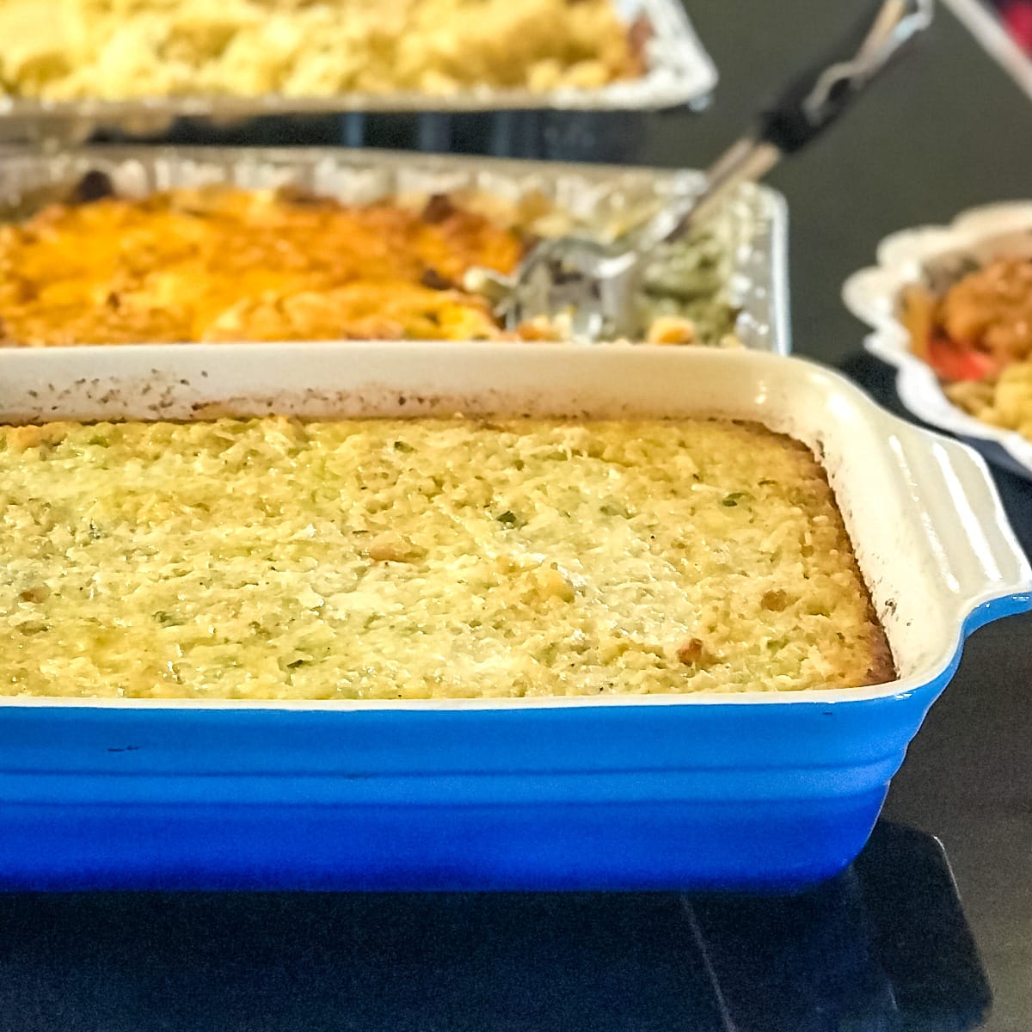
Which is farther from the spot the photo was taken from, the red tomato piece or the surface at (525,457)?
the red tomato piece
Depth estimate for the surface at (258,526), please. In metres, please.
approximately 0.661 meters
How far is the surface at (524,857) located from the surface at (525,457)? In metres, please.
approximately 0.158 meters
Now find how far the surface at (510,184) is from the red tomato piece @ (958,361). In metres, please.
approximately 0.239 meters
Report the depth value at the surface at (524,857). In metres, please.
approximately 0.607 meters
